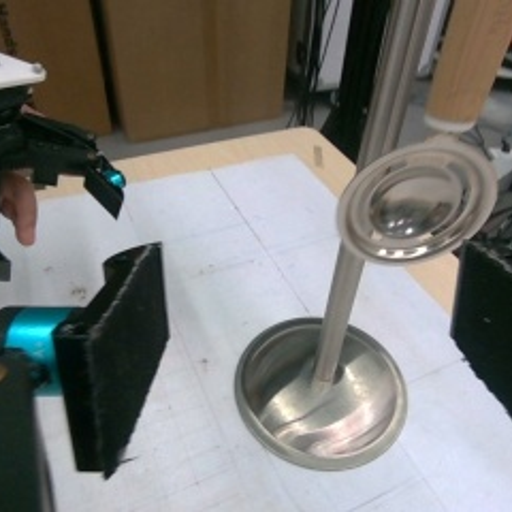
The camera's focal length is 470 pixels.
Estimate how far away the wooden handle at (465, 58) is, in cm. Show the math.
Physical size ≈ 2.0 cm
Endpoints: (443, 49), (496, 71)
Size in pixels = √((496 − 443)² + (71 − 49)²) = 57 px
Distance = focal length × physical size ÷ size in pixels = 470 × 2.0 ÷ 57 = 16.5 cm
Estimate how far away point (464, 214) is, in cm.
20.2
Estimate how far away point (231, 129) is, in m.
2.078
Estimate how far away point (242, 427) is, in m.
0.371
